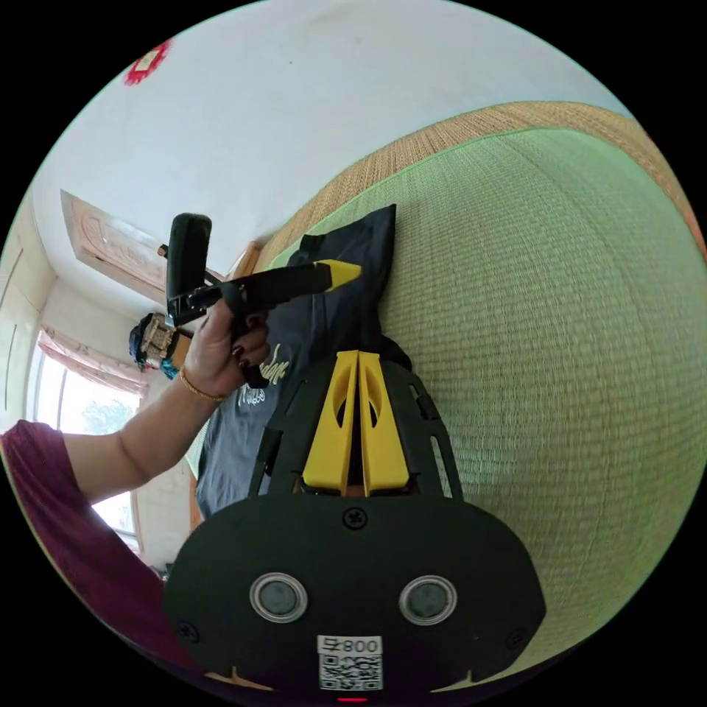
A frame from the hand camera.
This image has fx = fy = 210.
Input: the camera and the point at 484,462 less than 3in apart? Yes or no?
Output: No.
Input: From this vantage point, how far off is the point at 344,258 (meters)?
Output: About 0.326m.
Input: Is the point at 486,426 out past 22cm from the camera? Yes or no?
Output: No.
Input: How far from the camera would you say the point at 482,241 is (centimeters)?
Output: About 17.4cm.
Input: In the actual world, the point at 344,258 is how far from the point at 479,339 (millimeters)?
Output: About 263mm.
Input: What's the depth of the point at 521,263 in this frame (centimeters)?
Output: About 14.2cm.
